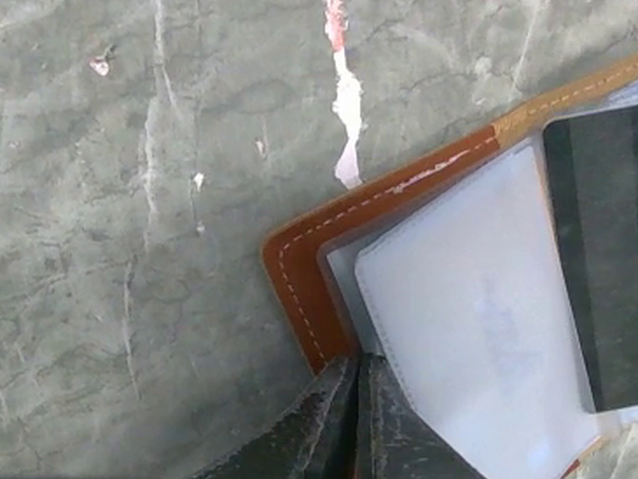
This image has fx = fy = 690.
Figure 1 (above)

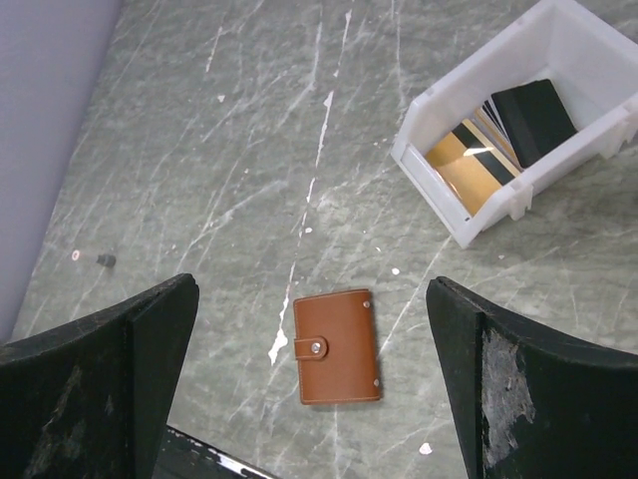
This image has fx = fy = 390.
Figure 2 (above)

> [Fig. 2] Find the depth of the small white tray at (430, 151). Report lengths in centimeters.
38.8 cm
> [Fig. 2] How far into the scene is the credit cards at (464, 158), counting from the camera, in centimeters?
36.8 cm
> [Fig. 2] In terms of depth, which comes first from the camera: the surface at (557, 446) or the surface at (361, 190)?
the surface at (557, 446)
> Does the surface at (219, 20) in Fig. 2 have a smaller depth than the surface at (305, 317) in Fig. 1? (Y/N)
N
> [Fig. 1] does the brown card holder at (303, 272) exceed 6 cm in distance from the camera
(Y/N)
Y
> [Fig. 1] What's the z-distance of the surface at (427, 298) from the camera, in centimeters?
14.5 cm
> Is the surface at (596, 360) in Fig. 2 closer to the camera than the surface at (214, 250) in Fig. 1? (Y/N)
Y
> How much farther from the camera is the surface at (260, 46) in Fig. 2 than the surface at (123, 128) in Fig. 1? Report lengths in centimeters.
42.9 cm
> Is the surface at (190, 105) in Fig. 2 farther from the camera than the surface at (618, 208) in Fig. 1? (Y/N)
Y
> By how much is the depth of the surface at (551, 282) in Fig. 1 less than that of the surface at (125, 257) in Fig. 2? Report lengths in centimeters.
40.8 cm
